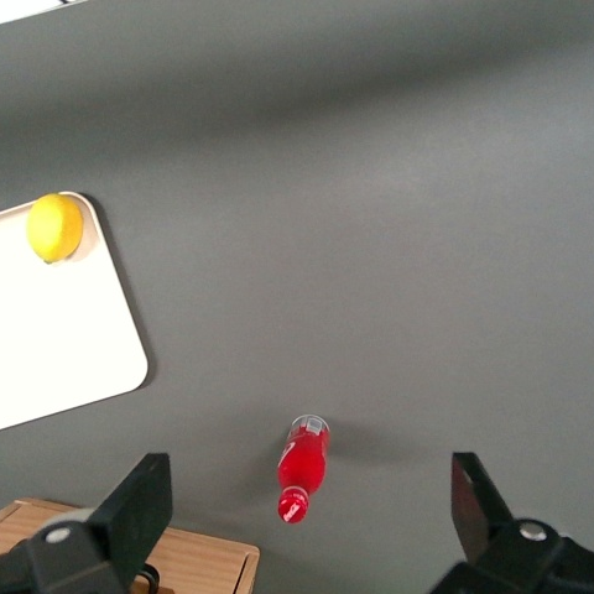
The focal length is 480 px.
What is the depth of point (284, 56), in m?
0.578
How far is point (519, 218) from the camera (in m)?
0.594
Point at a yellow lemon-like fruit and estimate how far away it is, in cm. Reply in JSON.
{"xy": [53, 228], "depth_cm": 55.6}
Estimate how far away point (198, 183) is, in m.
0.596
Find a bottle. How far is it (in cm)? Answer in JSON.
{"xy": [301, 464], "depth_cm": 51.3}
